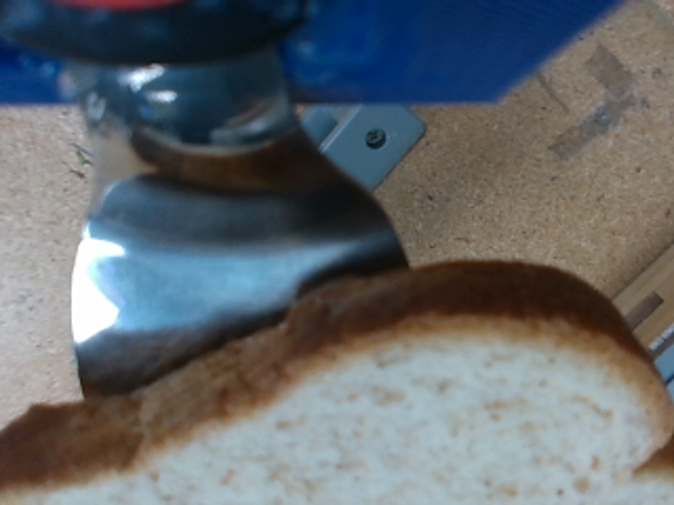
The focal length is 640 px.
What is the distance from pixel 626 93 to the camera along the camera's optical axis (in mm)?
274

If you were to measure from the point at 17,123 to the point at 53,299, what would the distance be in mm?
79

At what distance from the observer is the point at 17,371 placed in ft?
0.986

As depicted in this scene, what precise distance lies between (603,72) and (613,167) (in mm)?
43

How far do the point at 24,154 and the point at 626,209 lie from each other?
26.1 cm

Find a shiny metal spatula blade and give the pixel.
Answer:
(211, 253)

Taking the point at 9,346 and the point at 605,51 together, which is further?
the point at 9,346

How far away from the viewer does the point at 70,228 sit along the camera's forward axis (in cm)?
27.6

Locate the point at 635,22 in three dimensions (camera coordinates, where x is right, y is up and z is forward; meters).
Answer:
(0.117, 0.092, 0.263)

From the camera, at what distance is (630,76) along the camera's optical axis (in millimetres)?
271

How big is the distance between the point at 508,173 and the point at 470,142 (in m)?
0.023

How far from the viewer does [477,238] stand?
0.295m

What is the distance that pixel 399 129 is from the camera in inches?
10.48

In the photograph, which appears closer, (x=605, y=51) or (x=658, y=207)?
(x=605, y=51)

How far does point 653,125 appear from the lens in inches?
11.06

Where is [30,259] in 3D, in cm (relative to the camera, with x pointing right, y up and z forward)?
(-13.6, -0.4, 28.0)

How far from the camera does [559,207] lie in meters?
0.292
